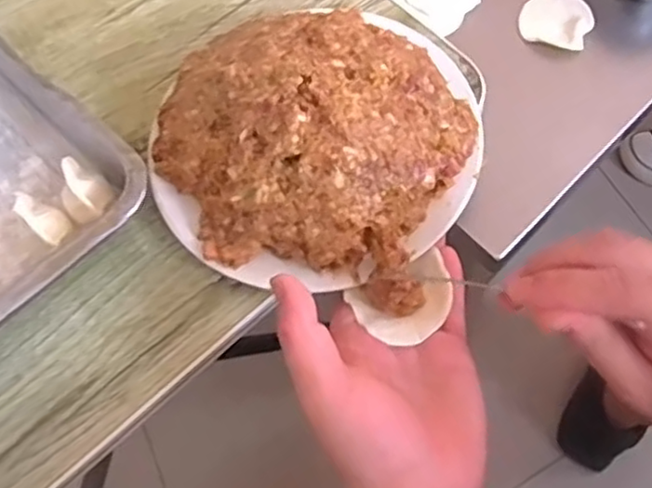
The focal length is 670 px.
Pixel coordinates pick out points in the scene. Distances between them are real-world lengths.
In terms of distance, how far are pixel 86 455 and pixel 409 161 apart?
24.7 cm

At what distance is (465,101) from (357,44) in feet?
0.30

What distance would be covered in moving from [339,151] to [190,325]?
14.4cm

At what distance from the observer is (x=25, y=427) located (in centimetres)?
42.8

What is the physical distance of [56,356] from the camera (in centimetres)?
44.3

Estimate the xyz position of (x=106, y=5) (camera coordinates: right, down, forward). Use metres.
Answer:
(-0.174, -0.194, 0.552)

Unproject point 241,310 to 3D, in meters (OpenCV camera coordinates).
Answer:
(-0.050, 0.039, 0.443)

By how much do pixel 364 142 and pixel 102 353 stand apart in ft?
0.66

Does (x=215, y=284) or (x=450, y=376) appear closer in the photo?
(x=450, y=376)

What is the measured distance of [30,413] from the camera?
1.412ft

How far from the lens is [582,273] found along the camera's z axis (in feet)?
1.00

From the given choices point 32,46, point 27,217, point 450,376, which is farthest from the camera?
point 32,46

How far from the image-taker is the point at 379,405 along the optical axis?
1.128 feet

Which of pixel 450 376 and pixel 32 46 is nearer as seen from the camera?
pixel 450 376

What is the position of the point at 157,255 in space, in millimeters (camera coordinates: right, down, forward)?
(-106, 4, 462)

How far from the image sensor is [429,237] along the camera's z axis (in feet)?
1.40

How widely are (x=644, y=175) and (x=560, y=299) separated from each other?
2.957 ft

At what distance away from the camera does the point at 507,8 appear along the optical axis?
24.86 inches

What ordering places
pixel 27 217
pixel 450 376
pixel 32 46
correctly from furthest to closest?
pixel 32 46 > pixel 27 217 > pixel 450 376

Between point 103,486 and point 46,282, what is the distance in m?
0.65

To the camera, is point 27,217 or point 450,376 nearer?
point 450,376

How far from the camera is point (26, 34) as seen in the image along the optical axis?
1.789 feet

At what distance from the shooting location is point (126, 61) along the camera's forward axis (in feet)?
1.71
